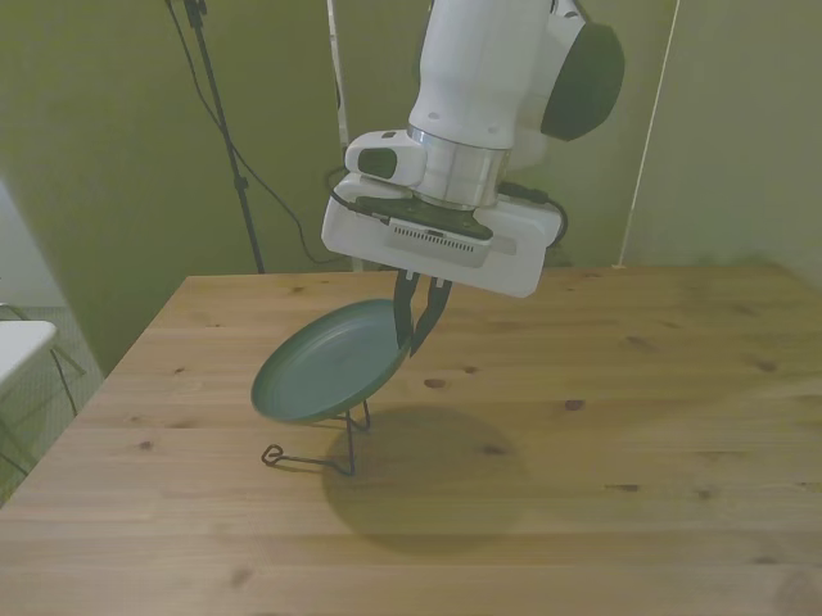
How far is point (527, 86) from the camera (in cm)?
37.5
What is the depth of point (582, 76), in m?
0.418
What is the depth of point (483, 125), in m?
0.373
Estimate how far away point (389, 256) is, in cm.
45.5
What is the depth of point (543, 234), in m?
0.427
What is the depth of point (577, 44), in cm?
41.8
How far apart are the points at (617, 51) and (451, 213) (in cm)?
19.6
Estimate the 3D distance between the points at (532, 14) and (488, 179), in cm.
11.4
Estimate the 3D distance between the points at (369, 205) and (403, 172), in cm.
5.3
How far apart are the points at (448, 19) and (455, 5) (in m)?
0.009
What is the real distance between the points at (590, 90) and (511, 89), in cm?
9.8
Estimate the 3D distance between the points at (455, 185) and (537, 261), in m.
0.104
